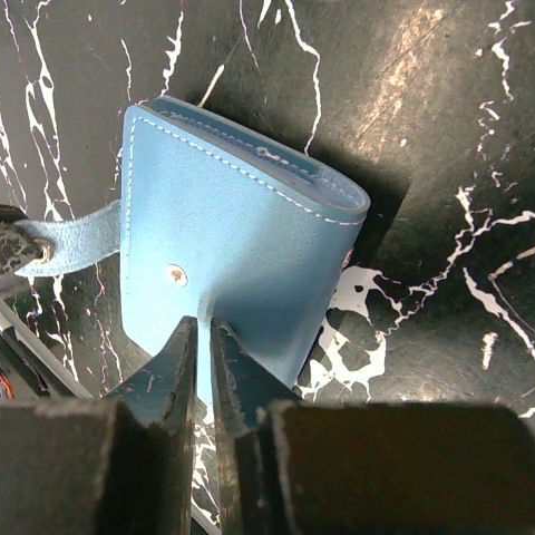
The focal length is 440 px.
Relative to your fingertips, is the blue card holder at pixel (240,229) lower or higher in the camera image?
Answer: Higher
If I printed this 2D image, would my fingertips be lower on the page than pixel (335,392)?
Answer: No
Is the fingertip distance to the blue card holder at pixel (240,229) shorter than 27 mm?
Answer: No
